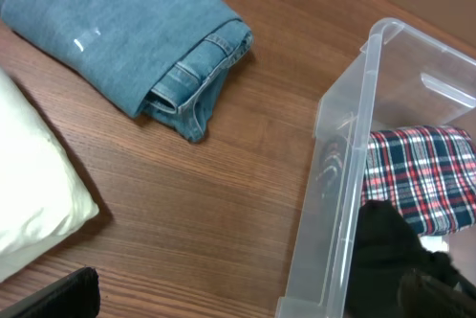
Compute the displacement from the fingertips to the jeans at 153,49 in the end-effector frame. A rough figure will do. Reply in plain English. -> Relative to the jaws and in their own frame, the jeans at 153,49 are 10 cm to the left, 5 cm up and 27 cm forward.
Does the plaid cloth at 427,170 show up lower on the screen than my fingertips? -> No.
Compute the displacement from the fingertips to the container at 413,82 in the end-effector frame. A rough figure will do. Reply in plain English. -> Relative to the jaws and in their own frame, the container is 18 cm to the right, 1 cm up and 29 cm forward.
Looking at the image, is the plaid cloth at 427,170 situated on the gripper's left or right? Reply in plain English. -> To bring the tool in line with the plaid cloth, nudge it right.
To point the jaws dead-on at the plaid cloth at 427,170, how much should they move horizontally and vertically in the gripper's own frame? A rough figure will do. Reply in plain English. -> The alignment correction needed for the plaid cloth at 427,170 in gripper coordinates is 21 cm to the right and 9 cm down.
